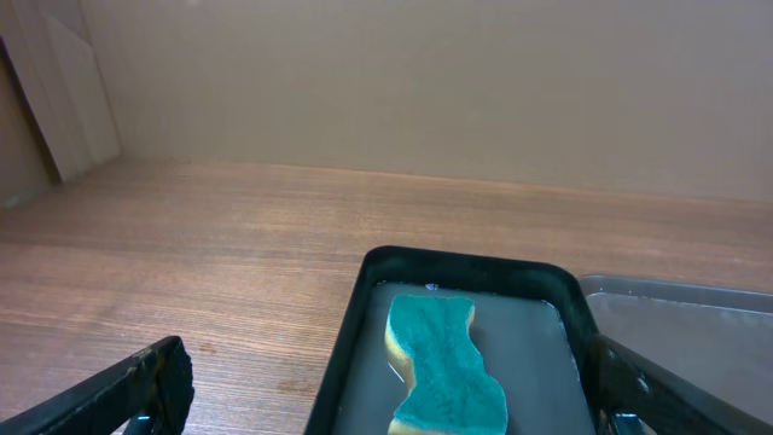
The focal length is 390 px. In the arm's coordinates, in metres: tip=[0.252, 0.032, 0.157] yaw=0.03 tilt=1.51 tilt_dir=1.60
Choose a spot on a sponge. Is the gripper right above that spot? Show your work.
Sponge: pixel (454, 404)
Spot straight below the gripper: below the picture
Gap right in the picture ≈ 0.047 m
Gap up in the picture ≈ 0.085 m
Picture right, in the arm's axes = (cos(yaw), sin(yaw)) = (cos(0.03), sin(0.03)) = (1.000, 0.030)
Picture up, in the arm's axes = (-sin(yaw), cos(yaw)) = (-0.030, 1.000)
Move = gap right × picture right + gap up × picture up = 0.047 × (1.000, 0.030) + 0.085 × (-0.030, 1.000) = (0.044, 0.086) m
Target = tip + move = (0.252, 0.032) + (0.044, 0.086) = (0.296, 0.118) m
Length of the move = √(0.044² + 0.086²) = 0.097 m
Lined up (within 0.02 m)? 0.097 ≥ 0.02, so no
